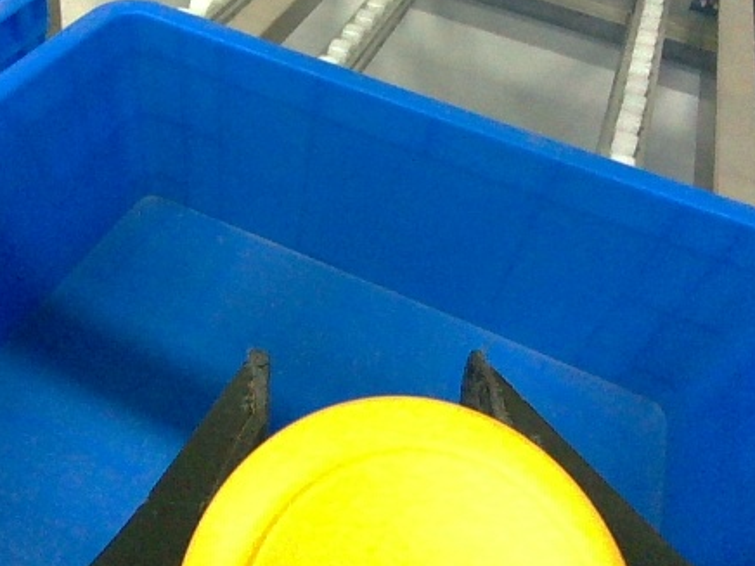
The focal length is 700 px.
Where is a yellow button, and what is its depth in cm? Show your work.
Pixel: (409, 530)
Endpoints: (205, 510), (600, 510)
Span in the image = 600 - 205 = 395 px
Actual span ≈ 3.7 cm
Depth = focal length × actual span / span in the image = 700 × 3.7 / 395 = 6.6 cm
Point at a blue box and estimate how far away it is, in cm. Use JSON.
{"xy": [426, 125], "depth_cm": 37.4}
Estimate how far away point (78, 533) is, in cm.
36.1
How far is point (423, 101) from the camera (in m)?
0.38
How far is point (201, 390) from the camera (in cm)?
42.4
